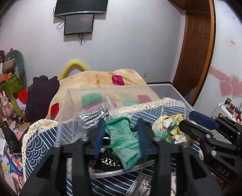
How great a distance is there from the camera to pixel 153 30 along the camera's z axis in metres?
1.33

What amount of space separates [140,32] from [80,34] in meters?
0.95

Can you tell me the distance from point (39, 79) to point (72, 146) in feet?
2.55

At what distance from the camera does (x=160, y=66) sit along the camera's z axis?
1.86 metres

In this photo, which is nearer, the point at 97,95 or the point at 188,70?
the point at 97,95

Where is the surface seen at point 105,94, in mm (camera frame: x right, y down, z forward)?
(-34, -8, 204)

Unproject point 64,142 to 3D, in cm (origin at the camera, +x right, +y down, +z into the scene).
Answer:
(-8.0, 6.3, 10.6)

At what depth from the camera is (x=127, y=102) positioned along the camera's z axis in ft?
0.77

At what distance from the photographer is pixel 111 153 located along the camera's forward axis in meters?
0.10

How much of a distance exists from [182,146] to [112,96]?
0.17m

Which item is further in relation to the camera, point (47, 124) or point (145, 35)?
point (145, 35)

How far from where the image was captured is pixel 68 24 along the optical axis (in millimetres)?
816

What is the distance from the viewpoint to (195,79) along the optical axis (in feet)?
5.01

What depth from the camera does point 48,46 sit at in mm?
903

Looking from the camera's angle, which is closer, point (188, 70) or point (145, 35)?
point (145, 35)

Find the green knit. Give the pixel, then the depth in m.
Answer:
(124, 144), 0.101 m

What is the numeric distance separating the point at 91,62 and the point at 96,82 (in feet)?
2.84

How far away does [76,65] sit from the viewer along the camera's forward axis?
1.25m
